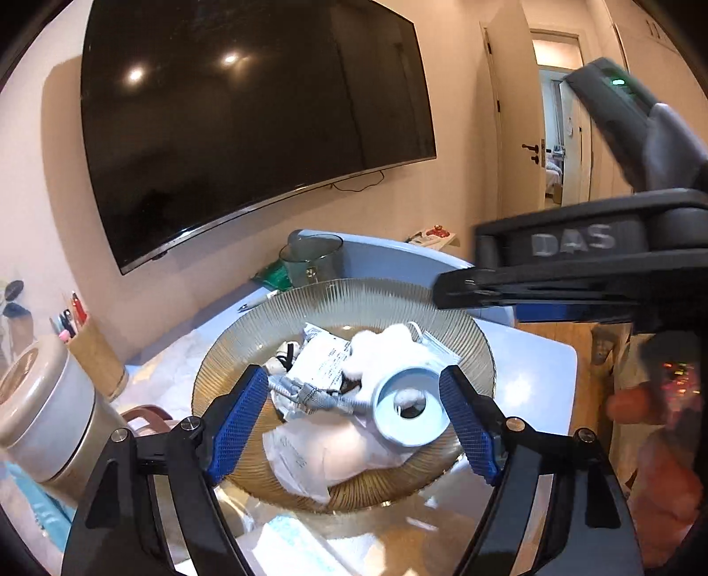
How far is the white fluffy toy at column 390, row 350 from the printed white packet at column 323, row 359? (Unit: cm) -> 6.6
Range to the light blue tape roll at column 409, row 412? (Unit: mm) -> 213
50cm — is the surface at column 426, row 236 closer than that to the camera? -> no
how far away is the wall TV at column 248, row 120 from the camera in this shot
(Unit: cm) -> 34.3
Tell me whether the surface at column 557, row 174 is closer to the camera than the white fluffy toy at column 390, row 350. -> no
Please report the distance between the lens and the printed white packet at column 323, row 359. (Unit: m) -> 0.262
